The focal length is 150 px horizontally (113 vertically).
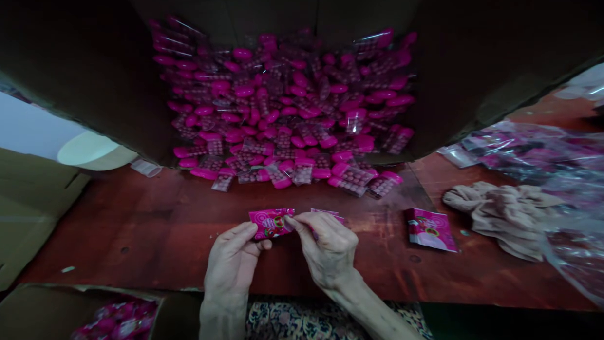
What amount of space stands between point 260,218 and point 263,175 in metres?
0.126

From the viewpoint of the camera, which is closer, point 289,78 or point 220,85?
point 220,85

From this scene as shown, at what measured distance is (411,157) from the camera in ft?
1.168

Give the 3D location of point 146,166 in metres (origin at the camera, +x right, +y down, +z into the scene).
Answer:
(-0.381, -0.012, 0.316)

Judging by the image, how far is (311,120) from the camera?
1.217 ft

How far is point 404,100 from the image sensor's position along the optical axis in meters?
0.327

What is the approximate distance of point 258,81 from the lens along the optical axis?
307 millimetres

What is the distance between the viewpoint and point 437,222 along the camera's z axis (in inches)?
11.57

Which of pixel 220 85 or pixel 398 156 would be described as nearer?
pixel 220 85

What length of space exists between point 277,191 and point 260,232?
0.381 ft

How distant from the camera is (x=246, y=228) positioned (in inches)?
8.23

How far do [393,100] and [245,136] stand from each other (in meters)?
0.313

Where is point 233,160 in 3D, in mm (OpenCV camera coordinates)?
(-155, -28, 325)

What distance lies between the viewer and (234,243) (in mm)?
186

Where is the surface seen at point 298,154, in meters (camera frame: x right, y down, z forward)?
(-0.008, -0.042, 0.323)

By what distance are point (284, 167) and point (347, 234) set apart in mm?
181

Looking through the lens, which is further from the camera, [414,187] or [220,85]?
[414,187]

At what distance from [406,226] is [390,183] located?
0.321 ft

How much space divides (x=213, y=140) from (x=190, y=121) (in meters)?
0.068

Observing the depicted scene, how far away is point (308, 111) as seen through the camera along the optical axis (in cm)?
33.9

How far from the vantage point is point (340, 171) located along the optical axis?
31.2cm
